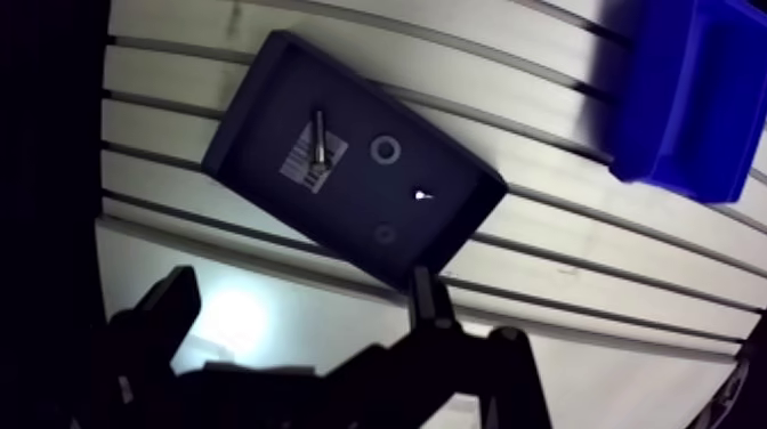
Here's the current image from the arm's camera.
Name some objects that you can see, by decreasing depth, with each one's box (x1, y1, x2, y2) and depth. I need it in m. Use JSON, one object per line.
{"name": "metal washer", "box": [373, 224, 397, 245], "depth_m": 0.367}
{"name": "dark gray tray", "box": [203, 32, 507, 290], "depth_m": 0.352}
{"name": "metal washer", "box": [370, 135, 402, 165], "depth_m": 0.332}
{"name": "small metal screw", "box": [310, 110, 330, 175], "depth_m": 0.328}
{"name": "blue plastic bin", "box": [608, 0, 767, 203], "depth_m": 0.308}

